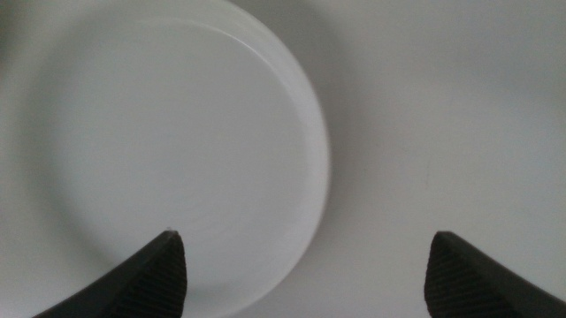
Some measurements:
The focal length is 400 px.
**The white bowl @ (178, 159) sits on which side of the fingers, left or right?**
Left.

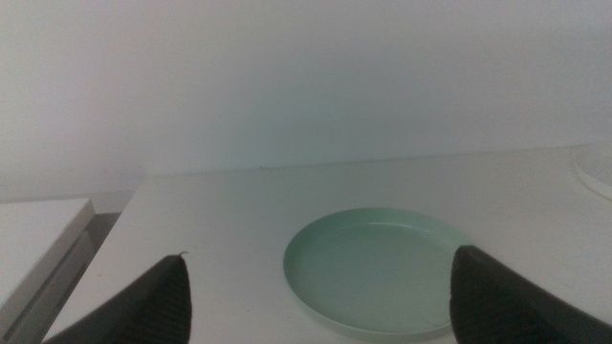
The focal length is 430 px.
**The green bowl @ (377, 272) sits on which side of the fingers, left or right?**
Right.

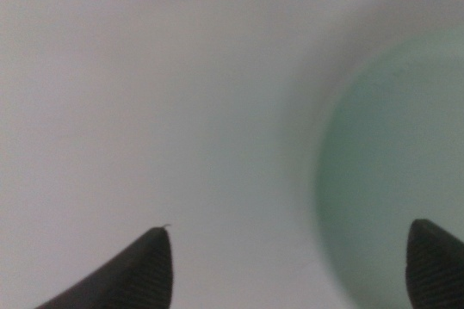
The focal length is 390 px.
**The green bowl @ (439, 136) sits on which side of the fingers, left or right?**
Right.

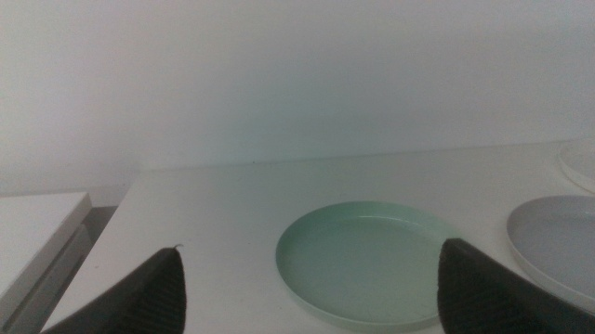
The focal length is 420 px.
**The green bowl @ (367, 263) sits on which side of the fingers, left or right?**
Right.

